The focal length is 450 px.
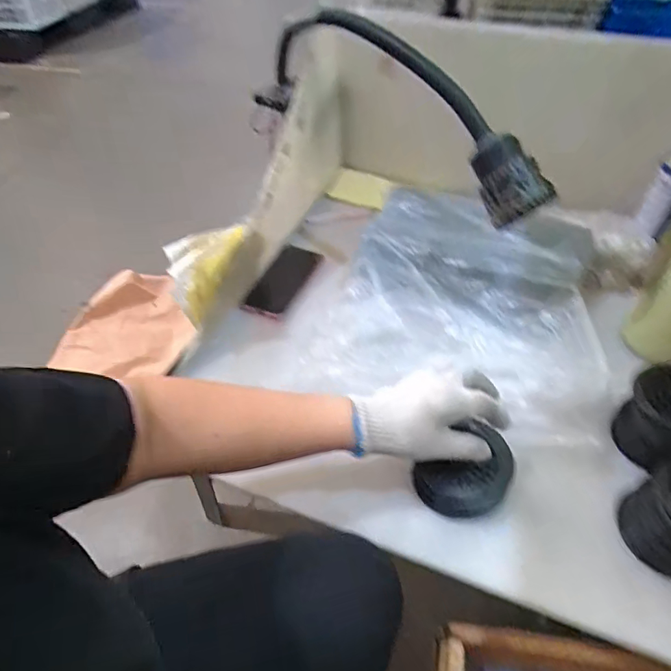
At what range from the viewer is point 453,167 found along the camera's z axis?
0.997 metres

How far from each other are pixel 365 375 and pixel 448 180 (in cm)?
64.0

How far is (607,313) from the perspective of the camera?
2.199ft

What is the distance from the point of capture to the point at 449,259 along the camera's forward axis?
0.641m

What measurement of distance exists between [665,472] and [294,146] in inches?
25.40

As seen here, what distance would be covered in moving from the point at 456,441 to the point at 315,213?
540mm

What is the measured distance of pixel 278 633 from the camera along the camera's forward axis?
0.413m

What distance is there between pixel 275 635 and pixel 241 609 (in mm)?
39

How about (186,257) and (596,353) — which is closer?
(596,353)

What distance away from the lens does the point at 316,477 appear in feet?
1.708

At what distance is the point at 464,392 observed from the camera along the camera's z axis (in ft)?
1.515

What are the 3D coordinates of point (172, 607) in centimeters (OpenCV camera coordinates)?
(-14.5, 24.1, 40.3)

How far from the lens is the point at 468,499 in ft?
1.595

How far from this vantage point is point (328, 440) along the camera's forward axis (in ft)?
1.391

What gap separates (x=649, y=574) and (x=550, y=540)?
0.309 feet

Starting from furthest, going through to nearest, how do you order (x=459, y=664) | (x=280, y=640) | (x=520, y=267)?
1. (x=520, y=267)
2. (x=459, y=664)
3. (x=280, y=640)

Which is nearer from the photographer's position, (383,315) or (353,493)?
(353,493)

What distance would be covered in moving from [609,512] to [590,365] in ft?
0.533

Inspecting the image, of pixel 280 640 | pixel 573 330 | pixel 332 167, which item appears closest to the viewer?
pixel 280 640

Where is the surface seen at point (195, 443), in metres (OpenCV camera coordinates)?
(-0.117, 0.090, 0.377)

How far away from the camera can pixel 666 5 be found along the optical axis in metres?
1.585

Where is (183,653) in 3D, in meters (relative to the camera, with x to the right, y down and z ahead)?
(-0.131, 0.275, 0.393)
